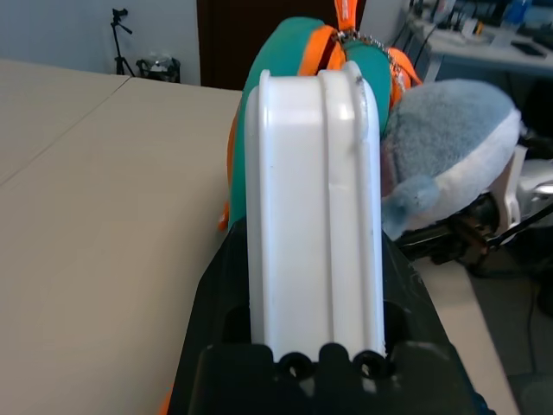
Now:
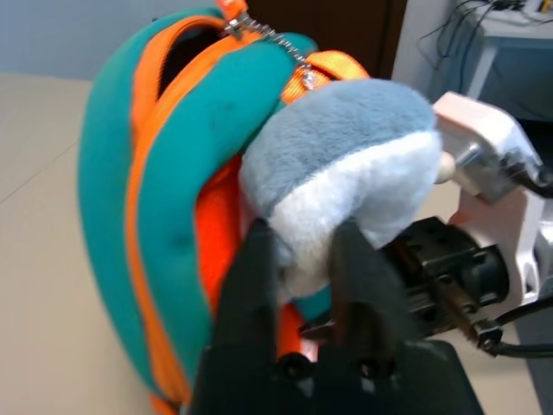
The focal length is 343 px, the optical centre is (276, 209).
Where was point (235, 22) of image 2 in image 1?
[346, 30]
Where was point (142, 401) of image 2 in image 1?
hidden
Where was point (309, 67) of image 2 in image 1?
[391, 65]
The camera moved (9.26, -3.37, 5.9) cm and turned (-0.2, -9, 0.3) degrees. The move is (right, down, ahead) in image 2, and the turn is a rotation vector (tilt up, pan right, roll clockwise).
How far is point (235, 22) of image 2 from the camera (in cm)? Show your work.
Match in image 1: (346, 30)
Lens distortion: small
Corrected for the turn = (346, 30) rotated by (0.2, 9, -0.3) degrees = (404, 20)
Parallax in x = 404 - 235 = 169 px
Pixels from centre = 404 - 276 = 128 px
Depth = (focal length * move right - pixels from centre * move ahead) / parallax = (343 * 9.26 - 128 * 5.9) / 169 = (3176.18 - 755.2) / 169 = 2420.98 / 169 = 14.3 cm
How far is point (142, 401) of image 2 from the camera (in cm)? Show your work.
Match in image 1: hidden, so can't triangulate
Depth by eye: about 26.5 cm
